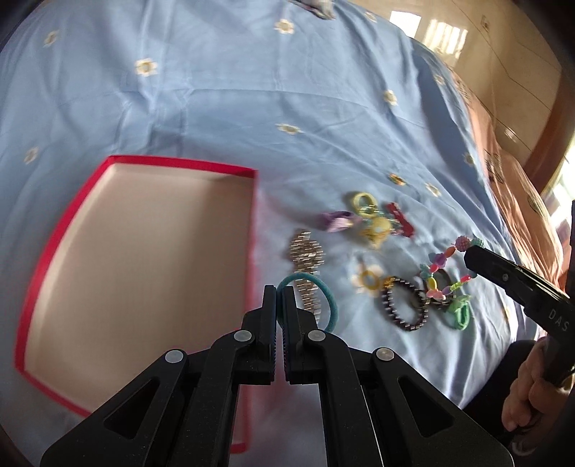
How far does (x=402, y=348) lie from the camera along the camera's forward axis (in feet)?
0.551

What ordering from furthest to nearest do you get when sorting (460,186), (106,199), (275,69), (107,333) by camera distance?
1. (460,186)
2. (275,69)
3. (106,199)
4. (107,333)

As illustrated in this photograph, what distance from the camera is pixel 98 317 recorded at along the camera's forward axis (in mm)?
139

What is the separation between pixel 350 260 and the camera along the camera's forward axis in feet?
0.784

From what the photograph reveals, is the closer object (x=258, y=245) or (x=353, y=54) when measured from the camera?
(x=258, y=245)

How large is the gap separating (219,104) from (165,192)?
0.249 metres

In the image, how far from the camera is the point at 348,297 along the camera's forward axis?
207mm

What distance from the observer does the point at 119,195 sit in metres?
0.222

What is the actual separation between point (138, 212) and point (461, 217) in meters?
0.547

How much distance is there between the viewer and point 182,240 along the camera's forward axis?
21.1 centimetres

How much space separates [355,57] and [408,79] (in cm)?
21.2

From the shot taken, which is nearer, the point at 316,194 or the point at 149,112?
the point at 316,194

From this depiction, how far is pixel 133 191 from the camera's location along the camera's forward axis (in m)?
0.231

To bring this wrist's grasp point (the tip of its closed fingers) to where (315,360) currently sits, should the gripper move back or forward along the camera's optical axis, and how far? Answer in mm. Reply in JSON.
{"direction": "back", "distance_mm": 63}

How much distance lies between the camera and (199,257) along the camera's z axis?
8.02 inches

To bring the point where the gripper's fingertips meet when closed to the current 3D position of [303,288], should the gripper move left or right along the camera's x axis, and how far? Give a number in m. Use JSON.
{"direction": "right", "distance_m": 0.025}

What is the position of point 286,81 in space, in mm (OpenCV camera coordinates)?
(20, -344, 405)

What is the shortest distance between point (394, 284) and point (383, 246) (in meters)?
0.056

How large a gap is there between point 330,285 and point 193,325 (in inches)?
5.27

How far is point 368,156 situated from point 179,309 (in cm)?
41.5

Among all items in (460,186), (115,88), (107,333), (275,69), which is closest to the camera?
(107,333)

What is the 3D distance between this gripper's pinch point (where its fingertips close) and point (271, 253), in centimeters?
9.9

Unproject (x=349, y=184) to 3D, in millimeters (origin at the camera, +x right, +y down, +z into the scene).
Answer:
(104, -75, 305)

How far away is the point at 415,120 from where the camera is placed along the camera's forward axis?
1.619ft

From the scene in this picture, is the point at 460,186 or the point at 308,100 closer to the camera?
the point at 308,100

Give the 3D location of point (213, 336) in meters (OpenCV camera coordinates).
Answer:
(-0.052, 0.081, 0.161)

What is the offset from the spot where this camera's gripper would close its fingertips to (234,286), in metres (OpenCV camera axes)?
(-0.038, 0.011, 0.062)
